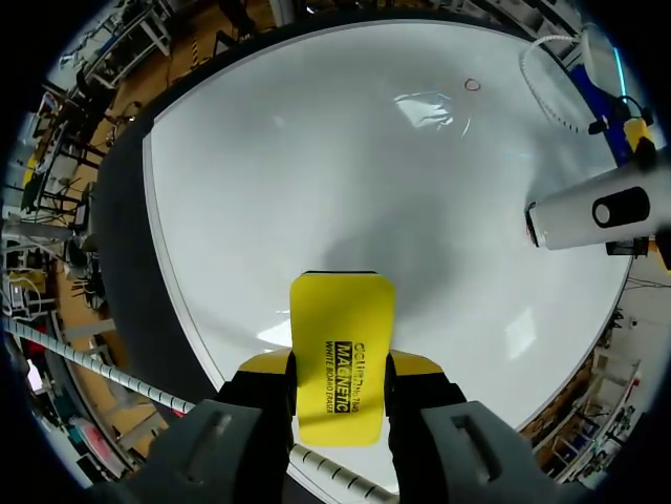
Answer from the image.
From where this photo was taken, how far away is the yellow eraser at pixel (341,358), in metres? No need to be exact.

Maybe 0.09 m.

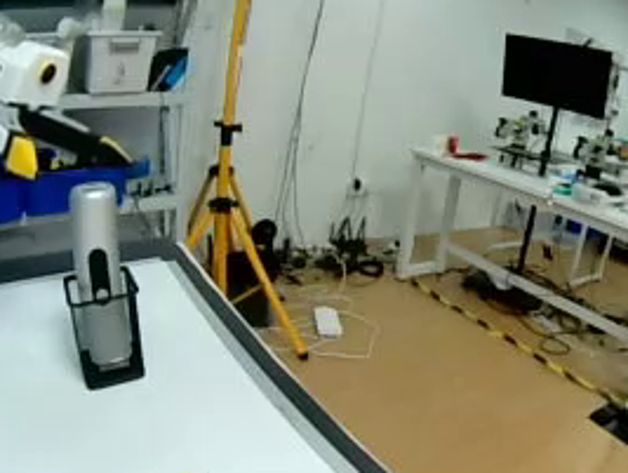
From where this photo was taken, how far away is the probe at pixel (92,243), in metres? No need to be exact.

Maybe 0.47 m.

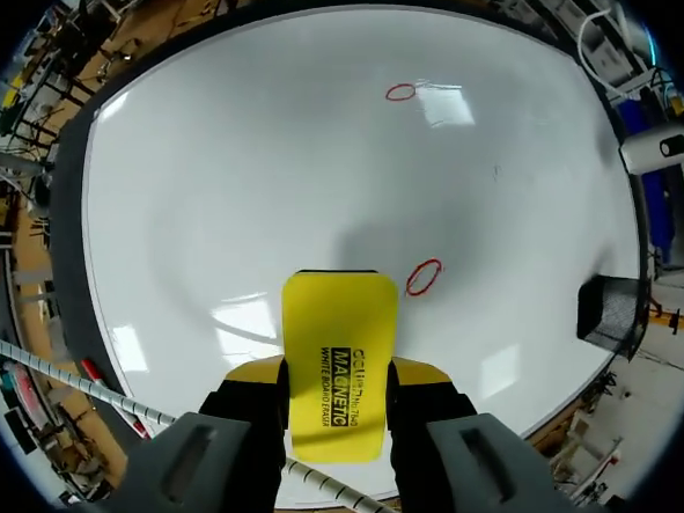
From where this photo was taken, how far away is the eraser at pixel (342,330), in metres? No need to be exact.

Maybe 0.09 m.

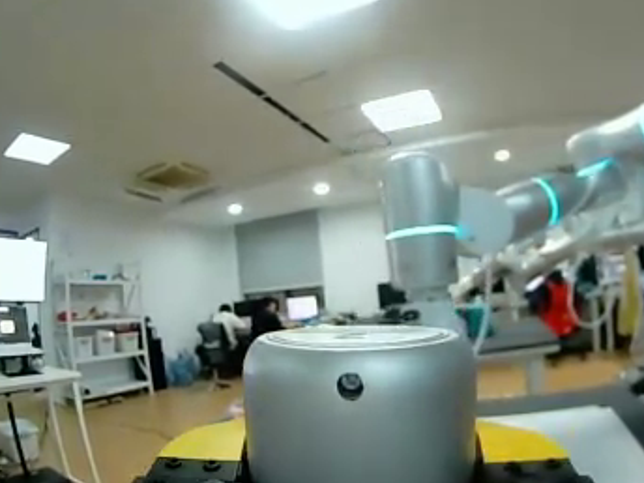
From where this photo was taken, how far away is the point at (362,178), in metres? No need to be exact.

Maybe 4.94 m.

